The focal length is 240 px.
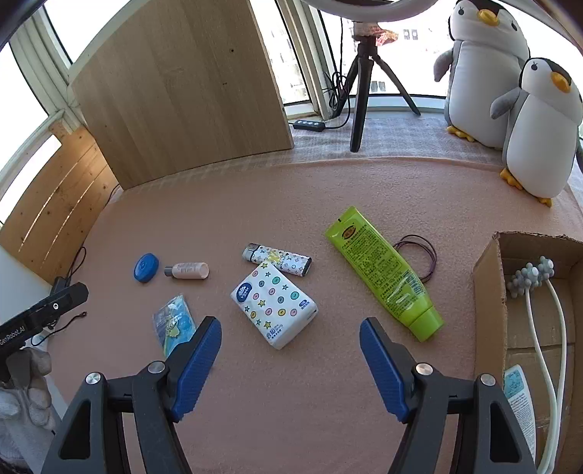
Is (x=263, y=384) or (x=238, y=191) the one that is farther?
(x=238, y=191)

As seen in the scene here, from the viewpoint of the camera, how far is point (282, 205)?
1.065ft

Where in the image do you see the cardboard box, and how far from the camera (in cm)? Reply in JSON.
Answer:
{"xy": [488, 268], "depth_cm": 15.0}

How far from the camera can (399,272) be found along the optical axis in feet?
0.648

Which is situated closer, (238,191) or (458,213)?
(458,213)

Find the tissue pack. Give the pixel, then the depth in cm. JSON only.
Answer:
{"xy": [274, 310], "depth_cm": 20.4}

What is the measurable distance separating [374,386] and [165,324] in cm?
24.8

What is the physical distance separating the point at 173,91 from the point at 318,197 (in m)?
0.356

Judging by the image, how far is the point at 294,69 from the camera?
0.415m

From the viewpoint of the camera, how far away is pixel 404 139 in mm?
348

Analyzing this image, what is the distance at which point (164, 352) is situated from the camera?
0.768 ft

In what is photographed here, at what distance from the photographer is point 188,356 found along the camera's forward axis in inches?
2.94

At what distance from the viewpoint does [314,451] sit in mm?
140

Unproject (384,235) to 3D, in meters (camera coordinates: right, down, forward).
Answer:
(0.103, -0.003, 0.250)

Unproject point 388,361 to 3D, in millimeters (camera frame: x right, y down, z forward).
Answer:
(37, 46, 75)

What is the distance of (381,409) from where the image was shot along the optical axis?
0.149m

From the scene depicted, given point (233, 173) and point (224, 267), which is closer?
point (224, 267)

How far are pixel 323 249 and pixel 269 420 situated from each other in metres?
0.187

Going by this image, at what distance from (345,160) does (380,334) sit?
298 mm
